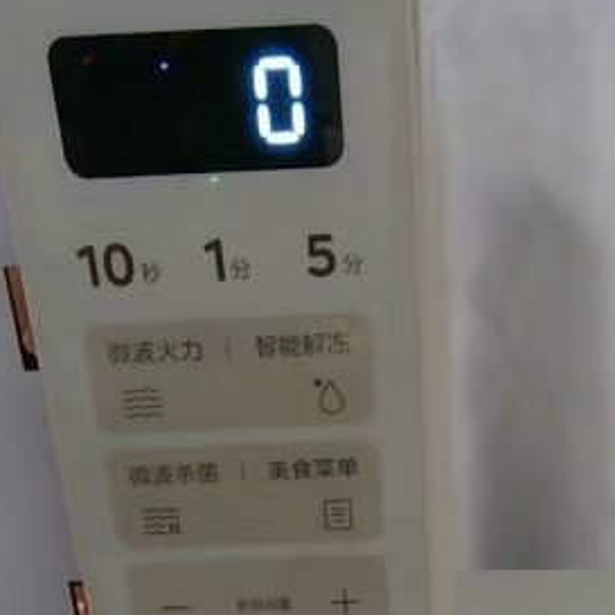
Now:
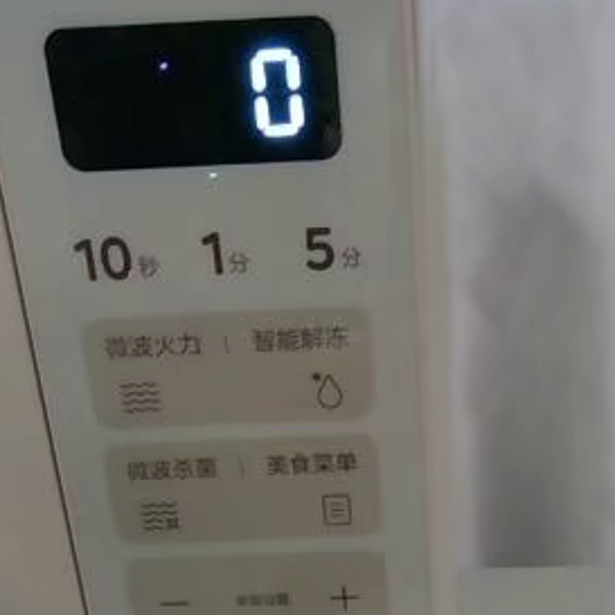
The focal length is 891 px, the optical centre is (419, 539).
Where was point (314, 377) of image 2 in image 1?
[315, 382]
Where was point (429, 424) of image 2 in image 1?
[429, 429]
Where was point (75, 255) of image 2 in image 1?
[78, 261]
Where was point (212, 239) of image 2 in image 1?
[215, 246]
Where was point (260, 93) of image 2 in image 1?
[262, 101]
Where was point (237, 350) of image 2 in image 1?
[239, 355]
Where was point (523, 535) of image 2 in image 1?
[522, 537]
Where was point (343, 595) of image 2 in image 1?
[344, 600]
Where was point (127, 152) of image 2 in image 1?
[129, 158]
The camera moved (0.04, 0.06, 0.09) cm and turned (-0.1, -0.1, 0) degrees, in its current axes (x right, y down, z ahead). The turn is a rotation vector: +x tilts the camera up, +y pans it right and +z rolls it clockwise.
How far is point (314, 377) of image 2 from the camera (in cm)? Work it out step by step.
Match in image 1: (315, 382)
Lens distortion: small
Corrected for the turn = (315, 382) rotated by (0.1, 0.1, 0) degrees = (317, 380)
Disparity in x = 317 − 314 = 3 px, too small to triangulate
Estimated depth ≈ 18.3 cm
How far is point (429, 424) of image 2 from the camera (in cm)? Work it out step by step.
Match in image 1: (429, 429)
Lens distortion: small
Corrected for the turn = (429, 429) rotated by (0.1, 0.1, 0) degrees = (431, 427)
Disparity in y = 427 − 424 = 3 px, too small to triangulate
Estimated depth ≈ 18.8 cm
